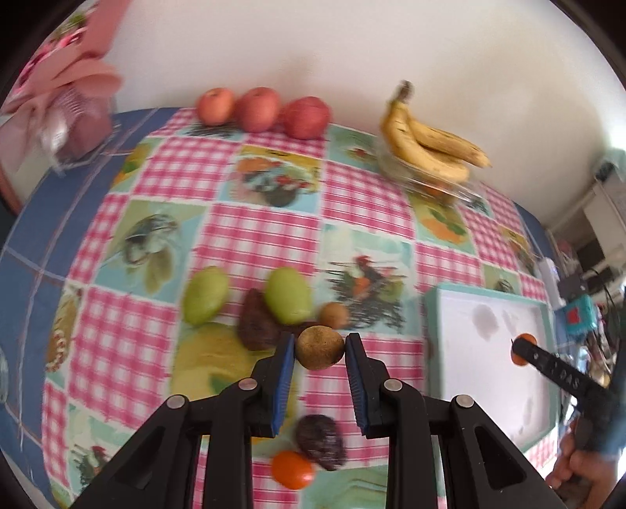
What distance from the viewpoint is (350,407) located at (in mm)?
186

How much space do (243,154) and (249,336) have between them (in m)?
0.233

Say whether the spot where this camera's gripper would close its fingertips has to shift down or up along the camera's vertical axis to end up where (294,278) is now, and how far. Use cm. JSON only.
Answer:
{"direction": "up", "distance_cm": 3.2}

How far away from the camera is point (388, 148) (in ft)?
0.914

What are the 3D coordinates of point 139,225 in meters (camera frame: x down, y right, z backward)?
(-0.056, -0.198, -0.210)

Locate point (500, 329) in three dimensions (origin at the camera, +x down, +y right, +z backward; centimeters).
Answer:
(7.5, 25.5, -25.8)

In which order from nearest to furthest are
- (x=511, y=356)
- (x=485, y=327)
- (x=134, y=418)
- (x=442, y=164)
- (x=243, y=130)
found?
1. (x=134, y=418)
2. (x=511, y=356)
3. (x=485, y=327)
4. (x=442, y=164)
5. (x=243, y=130)

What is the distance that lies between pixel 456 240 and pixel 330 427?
290 millimetres

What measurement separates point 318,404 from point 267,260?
14.1 centimetres

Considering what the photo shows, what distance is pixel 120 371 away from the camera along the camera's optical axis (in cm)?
14.8

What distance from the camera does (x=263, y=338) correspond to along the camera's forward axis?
0.172 meters

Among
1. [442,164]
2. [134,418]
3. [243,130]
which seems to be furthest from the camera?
[243,130]

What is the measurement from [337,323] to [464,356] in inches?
6.44

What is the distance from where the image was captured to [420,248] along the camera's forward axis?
27.7 centimetres

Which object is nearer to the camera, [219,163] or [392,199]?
[219,163]

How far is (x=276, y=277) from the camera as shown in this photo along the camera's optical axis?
0.189 metres

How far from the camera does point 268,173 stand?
268mm

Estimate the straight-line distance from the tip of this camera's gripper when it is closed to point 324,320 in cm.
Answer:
6.9

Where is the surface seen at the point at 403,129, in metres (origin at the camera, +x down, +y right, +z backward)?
(-0.190, 0.112, -0.256)

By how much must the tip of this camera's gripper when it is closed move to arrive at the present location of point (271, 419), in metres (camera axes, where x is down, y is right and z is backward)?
(0.009, -0.014, 0.068)

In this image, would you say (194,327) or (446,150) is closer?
(194,327)

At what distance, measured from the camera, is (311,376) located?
19.2 centimetres

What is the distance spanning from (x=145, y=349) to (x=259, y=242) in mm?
152

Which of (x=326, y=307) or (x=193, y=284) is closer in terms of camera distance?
(x=193, y=284)

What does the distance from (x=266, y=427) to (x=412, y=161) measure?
12.63 inches

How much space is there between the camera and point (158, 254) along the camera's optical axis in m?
0.204

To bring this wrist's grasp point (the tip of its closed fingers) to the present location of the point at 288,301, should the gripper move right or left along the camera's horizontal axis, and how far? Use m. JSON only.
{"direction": "left", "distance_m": 0.022}
